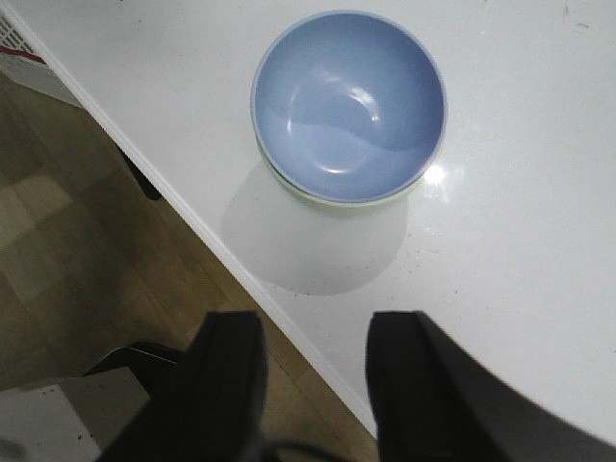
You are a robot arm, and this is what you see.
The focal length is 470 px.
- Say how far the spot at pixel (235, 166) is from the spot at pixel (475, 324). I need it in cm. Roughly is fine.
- I get 22 centimetres.
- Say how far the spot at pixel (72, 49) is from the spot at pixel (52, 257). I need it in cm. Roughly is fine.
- I get 89 centimetres.
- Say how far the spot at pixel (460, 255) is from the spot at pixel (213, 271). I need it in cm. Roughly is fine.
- I get 88 centimetres.
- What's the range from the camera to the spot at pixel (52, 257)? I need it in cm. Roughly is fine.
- 120 centimetres.
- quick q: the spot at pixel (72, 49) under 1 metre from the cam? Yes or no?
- Yes.
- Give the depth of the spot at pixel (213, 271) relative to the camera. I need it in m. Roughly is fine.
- It's about 1.17 metres away.
